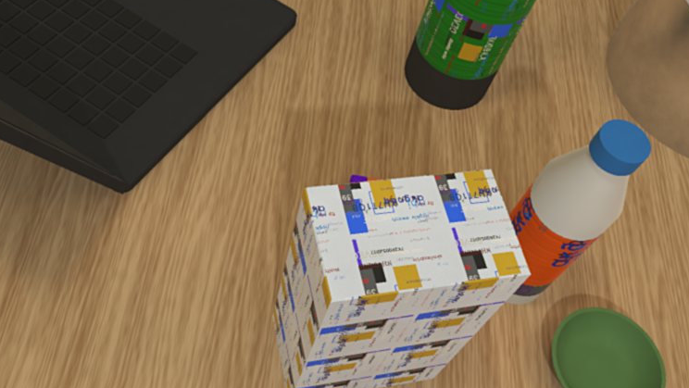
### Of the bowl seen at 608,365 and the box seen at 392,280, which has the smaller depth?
the box

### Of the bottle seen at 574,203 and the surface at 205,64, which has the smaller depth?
the bottle seen at 574,203

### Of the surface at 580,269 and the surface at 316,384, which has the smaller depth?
the surface at 316,384

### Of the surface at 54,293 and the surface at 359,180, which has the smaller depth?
the surface at 54,293

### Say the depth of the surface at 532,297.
around 52.7 cm

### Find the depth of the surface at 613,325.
around 52.2 cm

